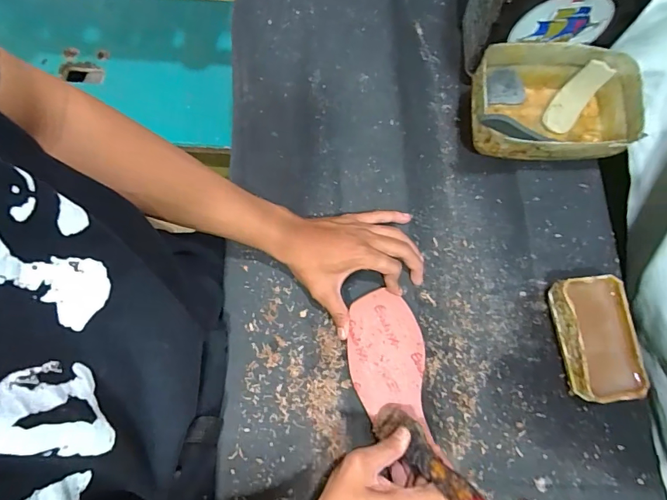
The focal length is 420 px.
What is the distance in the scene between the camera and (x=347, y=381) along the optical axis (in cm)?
47.1

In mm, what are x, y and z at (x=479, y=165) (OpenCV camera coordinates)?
(190, -110, 553)

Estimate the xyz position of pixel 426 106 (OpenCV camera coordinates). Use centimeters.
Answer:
(12.6, -19.6, 57.9)

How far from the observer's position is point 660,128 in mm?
651

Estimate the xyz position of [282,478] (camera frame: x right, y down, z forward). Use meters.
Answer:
(-0.053, 0.240, 0.446)

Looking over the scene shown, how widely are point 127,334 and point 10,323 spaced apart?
80 mm

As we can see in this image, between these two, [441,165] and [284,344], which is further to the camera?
[441,165]

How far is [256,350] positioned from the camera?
477 millimetres

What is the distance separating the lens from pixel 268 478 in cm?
44.6

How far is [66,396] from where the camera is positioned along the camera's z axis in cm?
23.2

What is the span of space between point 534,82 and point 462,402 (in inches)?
15.89

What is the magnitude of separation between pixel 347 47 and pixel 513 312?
0.402 metres

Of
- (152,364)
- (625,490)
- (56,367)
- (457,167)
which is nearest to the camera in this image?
(56,367)

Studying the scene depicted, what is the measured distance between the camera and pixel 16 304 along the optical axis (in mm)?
216

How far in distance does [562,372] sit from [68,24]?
1.138 meters

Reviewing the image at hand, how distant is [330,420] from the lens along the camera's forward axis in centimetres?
46.4

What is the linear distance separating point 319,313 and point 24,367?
12.32 inches

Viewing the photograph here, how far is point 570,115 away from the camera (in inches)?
20.65

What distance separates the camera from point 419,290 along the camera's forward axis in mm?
499

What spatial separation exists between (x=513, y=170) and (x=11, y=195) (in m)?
0.504

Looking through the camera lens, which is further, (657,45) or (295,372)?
(657,45)

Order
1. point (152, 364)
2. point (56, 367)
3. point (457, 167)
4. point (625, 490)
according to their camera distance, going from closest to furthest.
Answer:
1. point (56, 367)
2. point (152, 364)
3. point (625, 490)
4. point (457, 167)
